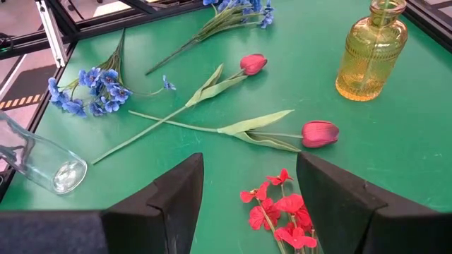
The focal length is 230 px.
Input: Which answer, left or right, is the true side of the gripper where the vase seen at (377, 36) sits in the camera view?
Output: right
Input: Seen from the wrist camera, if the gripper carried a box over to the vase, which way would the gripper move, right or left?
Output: right
